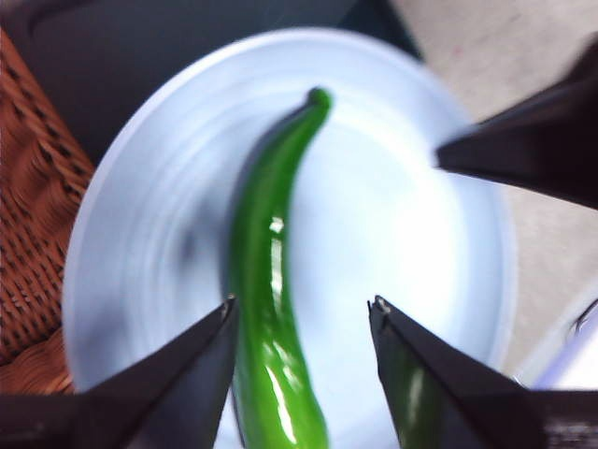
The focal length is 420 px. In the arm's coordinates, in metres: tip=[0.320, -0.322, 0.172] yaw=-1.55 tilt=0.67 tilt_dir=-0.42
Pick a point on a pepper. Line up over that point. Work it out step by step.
Pepper: at (271, 309)
Going straight down, the gripper lands at: (265, 316)
Offset right in the image ≈ 0.003 m
Offset up in the image ≈ 0.003 m
Image right, in the arm's axes = (cos(yaw), sin(yaw)) = (cos(-1.55), sin(-1.55)) = (0.021, -1.000)
Image up, in the arm's axes = (-sin(yaw), cos(yaw)) = (1.000, 0.021)
Move = offset right · image right + offset up · image up = 0.003 · (0.021, -1.000) + 0.003 · (1.000, 0.021) = (0.003, -0.003) m
Target = tip + move = (0.320, -0.322) + (0.003, -0.003) = (0.323, -0.325) m
Length of the move = √(0.003² + (-0.003)²) = 0.004 m
Lined up before moving (within 0.02 m)? 0.004 < 0.02, so yes
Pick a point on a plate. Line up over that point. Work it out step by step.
Plate: at (139, 233)
Going straight down, the gripper lands at: (265, 316)
Offset right in the image ≈ -0.053 m
Offset up in the image ≈ 0.035 m
Image right, in the arm's axes = (cos(yaw), sin(yaw)) = (cos(-1.55), sin(-1.55)) = (0.021, -1.000)
Image up, in the arm's axes = (-sin(yaw), cos(yaw)) = (1.000, 0.021)
Move = offset right · image right + offset up · image up = -0.053 · (0.021, -1.000) + 0.035 · (1.000, 0.021) = (0.034, 0.054) m
Target = tip + move = (0.320, -0.322) + (0.034, 0.054) = (0.354, -0.268) m
Length of the move = √(0.034² + 0.054²) = 0.064 m
Lined up before moving (within 0.02 m)? 0.064 ≥ 0.02, so no
